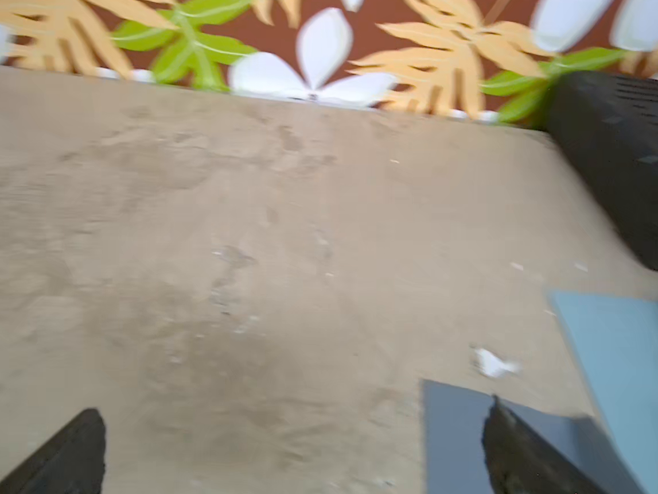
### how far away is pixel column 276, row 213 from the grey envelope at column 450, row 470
235 mm

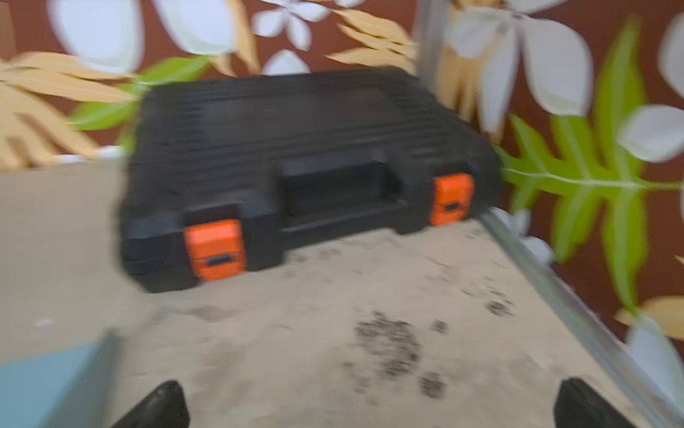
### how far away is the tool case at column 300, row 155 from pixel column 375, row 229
111 mm

